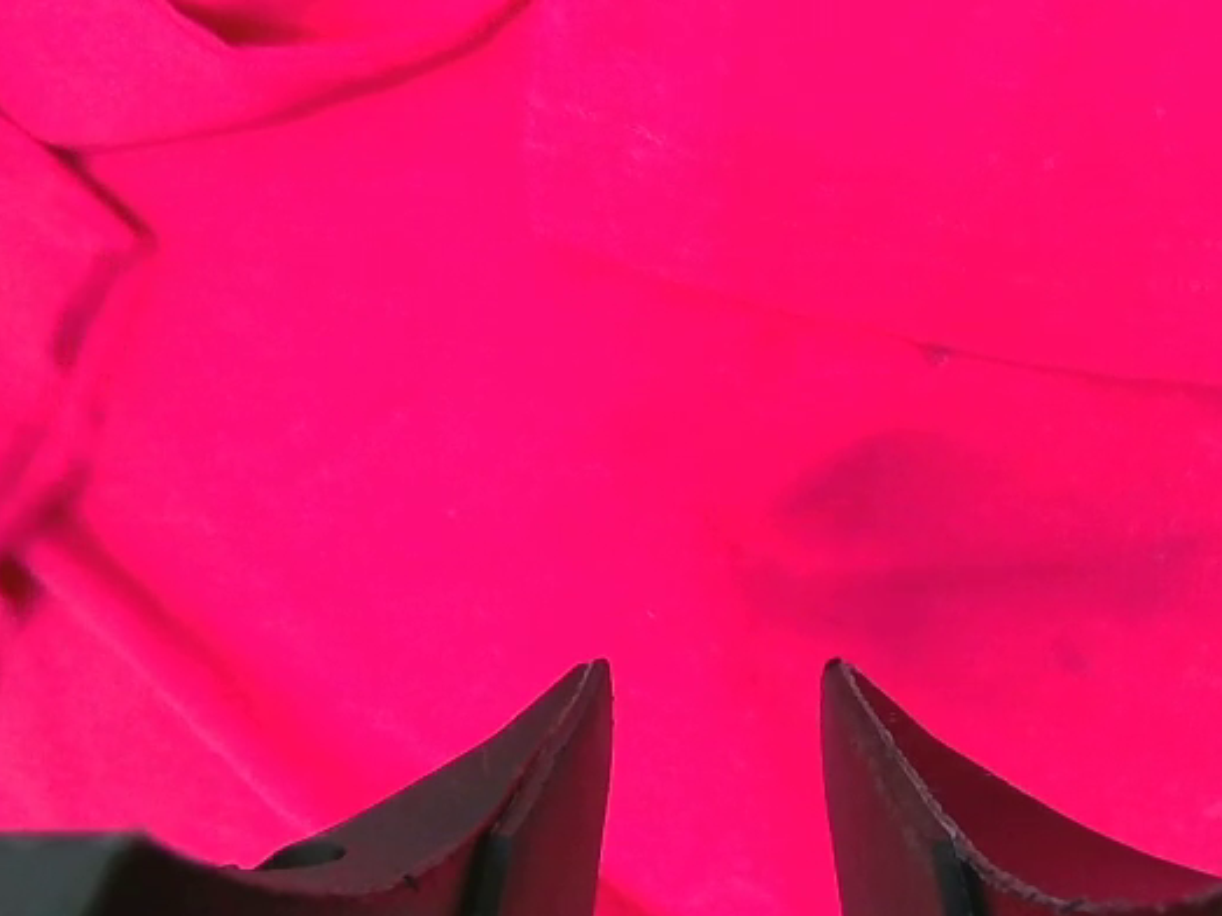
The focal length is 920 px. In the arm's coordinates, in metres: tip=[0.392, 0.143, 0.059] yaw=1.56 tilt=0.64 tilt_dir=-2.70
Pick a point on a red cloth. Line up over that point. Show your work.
Red cloth: pixel (431, 351)
Spot straight below the gripper: (779, 603)
Offset right in the picture ≈ -0.075 m
Offset up in the picture ≈ 0.048 m
Picture right, in the arm's axes = (cos(yaw), sin(yaw)) = (cos(1.56), sin(1.56)) = (0.011, 1.000)
Picture up, in the arm's axes = (-sin(yaw), cos(yaw)) = (-1.000, 0.011)
Move = offset right * picture right + offset up * picture up = -0.075 * (0.011, 1.000) + 0.048 * (-1.000, 0.011) = (-0.049, -0.074) m
Goal = tip + move = (0.392, 0.143) + (-0.049, -0.074) = (0.343, 0.069) m
Length of the move = sqrt((-0.049)^2 + (-0.074)^2) = 0.089 m
Lined up to begin with (within 0.02 m)? 0.089 >= 0.02, so no
